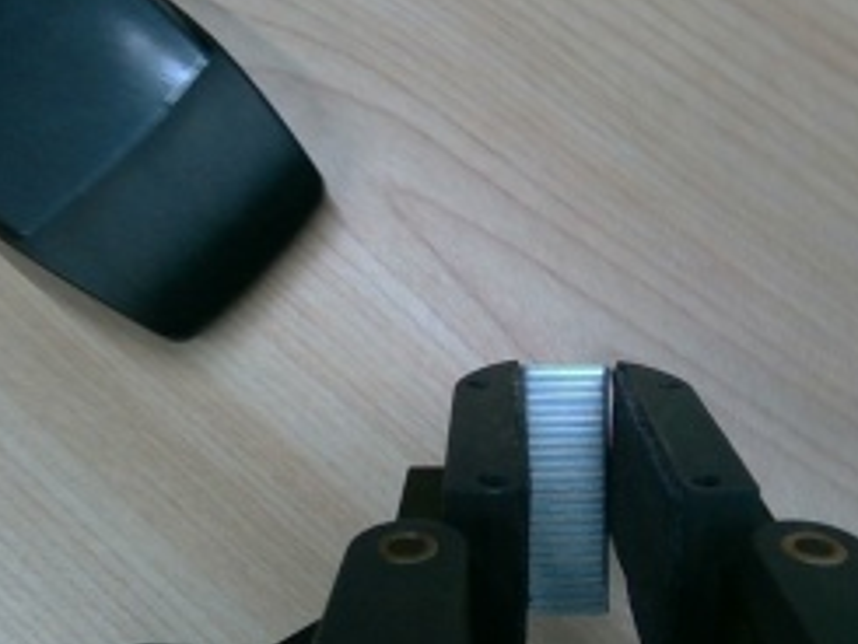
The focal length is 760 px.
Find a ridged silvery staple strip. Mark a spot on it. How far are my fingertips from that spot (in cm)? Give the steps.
Where the fingertips would meet: at (563, 421), depth ≈ 11.2 cm
Ridged silvery staple strip: at (562, 386), depth ≈ 10.9 cm
Ahead = object depth − fingertip depth = 10.9 − 11.2 = -0.3 cm
Right of the fingertips ≈ 0.0 cm
Down from the fingertips ≈ -0.5 cm
Total distance = √(ahead² + right² + down²) = √((-0.3)² + 0.0² + (-0.5)²) = 0.6 cm
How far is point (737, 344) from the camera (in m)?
0.134
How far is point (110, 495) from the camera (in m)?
0.130
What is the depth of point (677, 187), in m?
0.140
